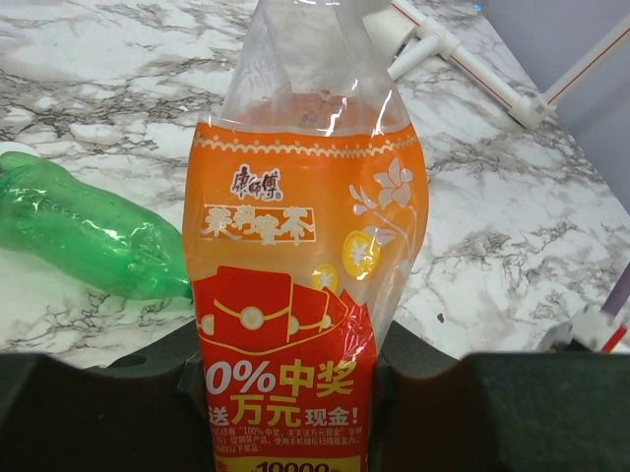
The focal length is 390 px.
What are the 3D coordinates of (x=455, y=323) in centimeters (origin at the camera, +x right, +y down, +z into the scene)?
(13.3, 8.0, 37.3)

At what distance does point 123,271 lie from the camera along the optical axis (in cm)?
23.5

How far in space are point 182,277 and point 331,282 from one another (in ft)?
0.667

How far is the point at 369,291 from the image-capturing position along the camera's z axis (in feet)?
0.261

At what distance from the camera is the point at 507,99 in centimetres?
59.9

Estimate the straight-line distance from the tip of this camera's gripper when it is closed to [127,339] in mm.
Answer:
174

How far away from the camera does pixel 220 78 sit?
0.414 metres

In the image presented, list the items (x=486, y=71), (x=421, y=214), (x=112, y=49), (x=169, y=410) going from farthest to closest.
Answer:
(x=486, y=71), (x=112, y=49), (x=421, y=214), (x=169, y=410)

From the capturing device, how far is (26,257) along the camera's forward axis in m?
0.262

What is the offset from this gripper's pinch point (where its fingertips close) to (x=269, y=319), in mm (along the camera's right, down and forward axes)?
(-3, -4, -75)

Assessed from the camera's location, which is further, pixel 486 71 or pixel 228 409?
pixel 486 71

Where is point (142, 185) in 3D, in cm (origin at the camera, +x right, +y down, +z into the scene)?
(-14.7, -4.6, 32.0)

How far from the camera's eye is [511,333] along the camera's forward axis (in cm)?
39.3

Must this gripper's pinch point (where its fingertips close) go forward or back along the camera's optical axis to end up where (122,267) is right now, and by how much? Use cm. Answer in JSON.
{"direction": "forward", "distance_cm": 8.5}

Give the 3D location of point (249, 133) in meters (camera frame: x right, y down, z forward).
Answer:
(-0.014, -0.022, 0.077)

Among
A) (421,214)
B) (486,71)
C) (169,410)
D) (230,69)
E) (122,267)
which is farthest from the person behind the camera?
(486,71)

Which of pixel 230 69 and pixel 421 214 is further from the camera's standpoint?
pixel 230 69

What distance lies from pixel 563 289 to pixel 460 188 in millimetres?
172

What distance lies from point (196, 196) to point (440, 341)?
32.9 centimetres

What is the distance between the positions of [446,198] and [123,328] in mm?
364

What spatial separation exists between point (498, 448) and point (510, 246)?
18.81 inches

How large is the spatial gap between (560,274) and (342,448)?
48.9 centimetres

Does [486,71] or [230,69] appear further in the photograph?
[486,71]

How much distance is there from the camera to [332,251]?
0.076 metres

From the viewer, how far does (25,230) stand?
0.225 m

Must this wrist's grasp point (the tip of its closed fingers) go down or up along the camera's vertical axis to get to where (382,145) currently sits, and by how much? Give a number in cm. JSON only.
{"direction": "up", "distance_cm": 4.1}

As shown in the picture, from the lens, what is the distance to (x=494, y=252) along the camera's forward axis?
44.4 centimetres
